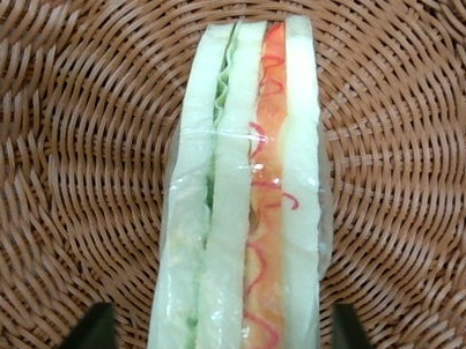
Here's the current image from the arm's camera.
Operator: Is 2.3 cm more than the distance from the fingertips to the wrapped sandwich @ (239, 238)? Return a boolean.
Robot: false
